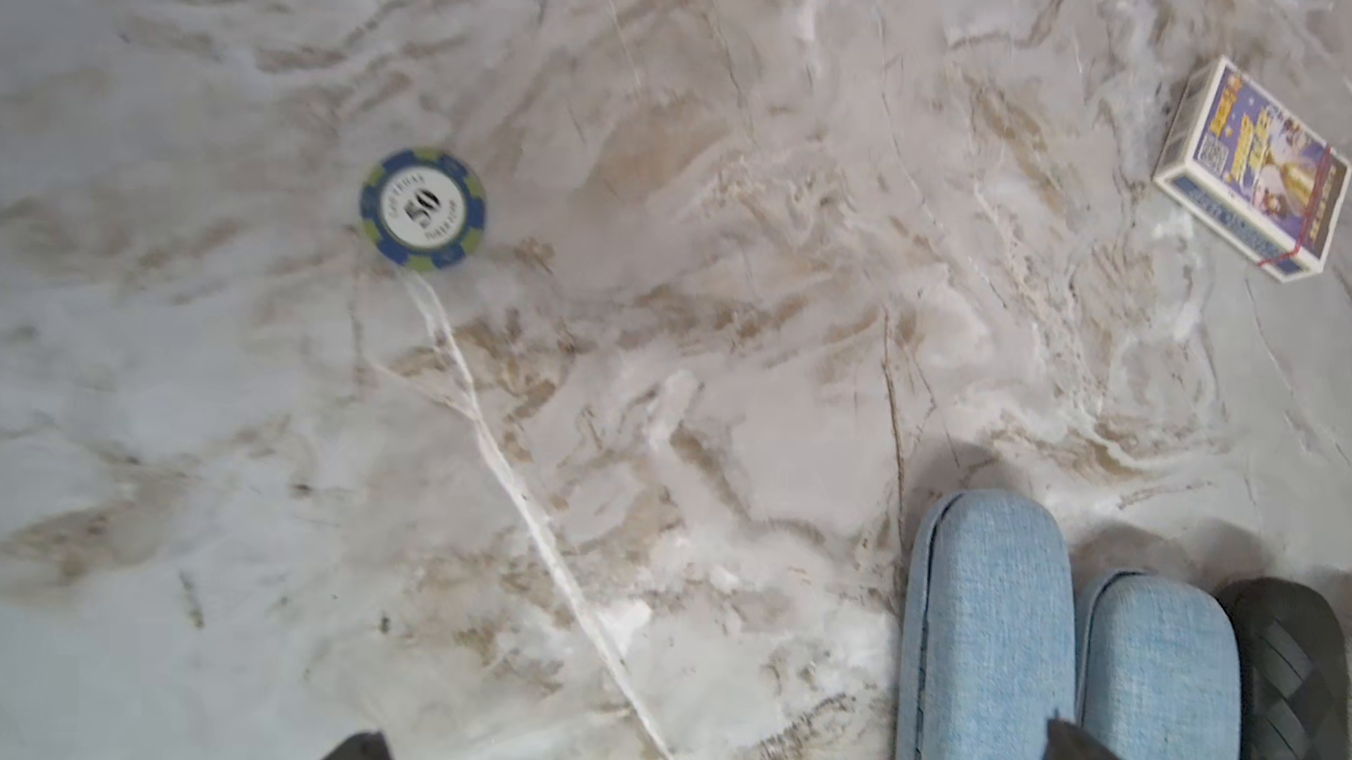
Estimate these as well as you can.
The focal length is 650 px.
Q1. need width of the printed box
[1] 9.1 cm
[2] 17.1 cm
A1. [1] 9.1 cm

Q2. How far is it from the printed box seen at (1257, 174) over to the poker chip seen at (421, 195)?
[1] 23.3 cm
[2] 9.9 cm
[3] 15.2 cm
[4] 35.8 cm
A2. [4] 35.8 cm

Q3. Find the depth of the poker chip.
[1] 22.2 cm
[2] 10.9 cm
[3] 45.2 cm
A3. [1] 22.2 cm

